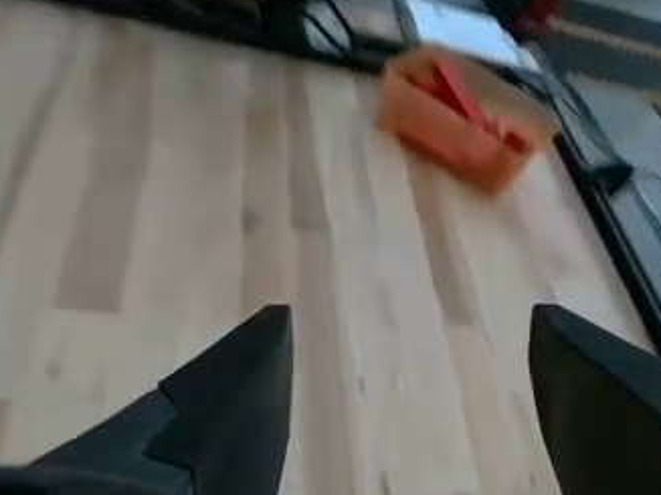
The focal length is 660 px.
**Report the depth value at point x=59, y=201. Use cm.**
That's 52.8 cm.

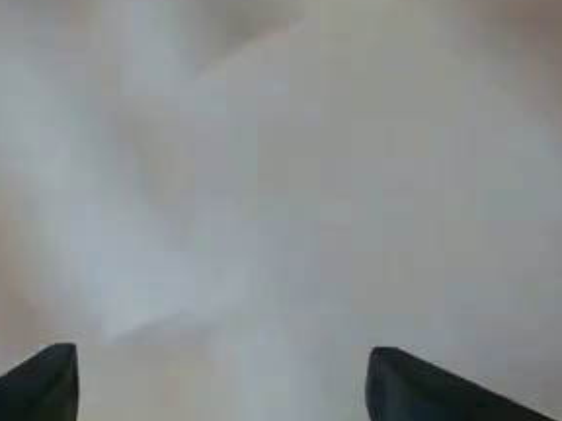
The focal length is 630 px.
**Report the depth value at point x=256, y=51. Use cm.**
That's 25.3 cm.

